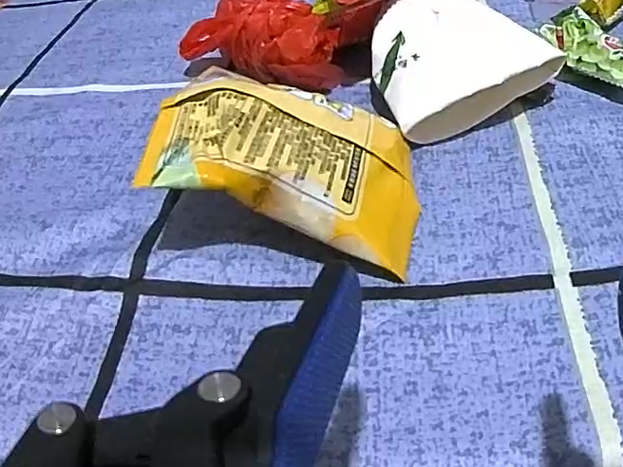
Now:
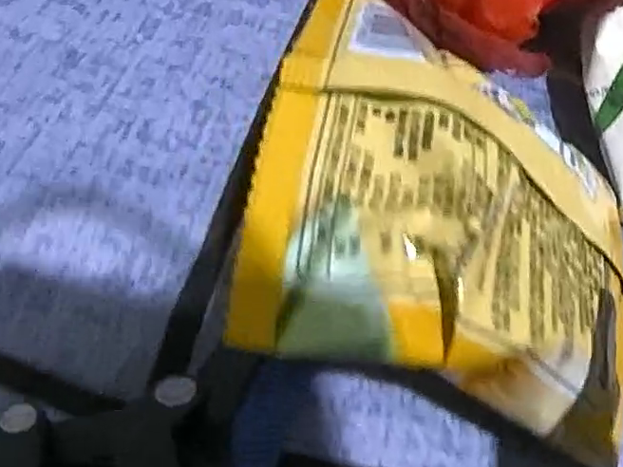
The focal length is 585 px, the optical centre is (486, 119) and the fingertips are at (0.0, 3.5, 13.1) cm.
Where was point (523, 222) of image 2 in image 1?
[275, 128]
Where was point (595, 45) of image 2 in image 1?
[372, 48]
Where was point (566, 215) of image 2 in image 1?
[314, 125]
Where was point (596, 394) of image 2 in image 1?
[341, 205]
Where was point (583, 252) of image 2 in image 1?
[331, 141]
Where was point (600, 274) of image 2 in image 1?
[349, 152]
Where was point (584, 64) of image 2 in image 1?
[372, 62]
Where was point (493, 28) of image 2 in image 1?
[293, 62]
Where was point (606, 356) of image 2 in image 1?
[347, 186]
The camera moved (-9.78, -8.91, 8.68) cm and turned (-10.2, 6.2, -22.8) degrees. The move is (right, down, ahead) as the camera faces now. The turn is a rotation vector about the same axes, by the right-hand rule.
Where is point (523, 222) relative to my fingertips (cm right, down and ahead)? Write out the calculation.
Same point in image 1: (275, 128)
Lens distortion: small
With the camera's turn undone = (275, 128) rotated by (10.2, -6.2, 22.8) degrees = (231, -79)
Parallax in y = -79 − 222 = -301 px
Pixels from centre = -79 − 119 = -198 px
Depth = (focal length × move down − pixels from centre × move ahead) ÷ parallax = (585 × (-8.91) − (-198) × 8.68) ÷ (-301) = (-5212.35 − (-1718.64)) ÷ (-301) = -3493.71 ÷ (-301) = 11.6 cm
Right of the camera = (x − centre x) × depth ÷ focal length = (523 − 486) × 11.6 ÷ 585 = 0.7 cm
Down from the camera = (y − centre y) × depth ÷ focal length = (222 − 119) × 11.6 ÷ 585 = 2.0 cm
Offset = (right, down, depth) − fingertips = (0.7, 2.0, 11.6) − (0.0, 3.5, 13.1) = (0.7, -1.5, -1.5) cm
Is that point where the fingertips would close? maybe
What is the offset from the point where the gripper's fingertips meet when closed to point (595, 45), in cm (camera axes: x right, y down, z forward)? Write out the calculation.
Same point in image 1: (372, 48)
Lens distortion: small
With the camera's turn undone = (372, 48) rotated by (10.2, -6.2, 22.8) degrees = (360, -117)
Parallax in x = 360 − 595 = -235 px
Pixels from centre = 360 − 486 = -126 px
Depth = (focal length × move right − pixels from centre × move ahead) ÷ parallax = (585 × (-9.78) − (-126) × 8.68) ÷ (-235) = (-5721.3 − (-1093.68)) ÷ (-235) = -4627.62 ÷ (-235) = 19.7 cm
Right of the camera ≈ 3.8 cm
Down from the camera ≈ -2.6 cm
Offset = (right, down, depth) − fingertips = (3.8, -2.6, 19.7) − (0.0, 3.5, 13.1) = (3.8, -6.1, 6.6) cm
Is that point where the fingertips would close? no
